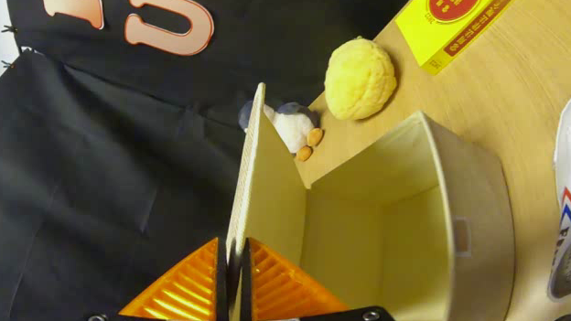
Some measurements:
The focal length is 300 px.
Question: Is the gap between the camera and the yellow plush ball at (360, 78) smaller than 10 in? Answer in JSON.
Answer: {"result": false}

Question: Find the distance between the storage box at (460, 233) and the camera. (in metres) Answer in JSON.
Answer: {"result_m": 0.207}

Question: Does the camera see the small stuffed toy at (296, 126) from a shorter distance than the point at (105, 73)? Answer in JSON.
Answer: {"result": true}

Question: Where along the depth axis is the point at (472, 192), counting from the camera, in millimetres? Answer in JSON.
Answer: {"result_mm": 246}

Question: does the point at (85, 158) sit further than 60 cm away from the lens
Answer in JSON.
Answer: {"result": true}

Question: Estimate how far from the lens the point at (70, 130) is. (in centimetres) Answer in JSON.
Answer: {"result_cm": 99.4}

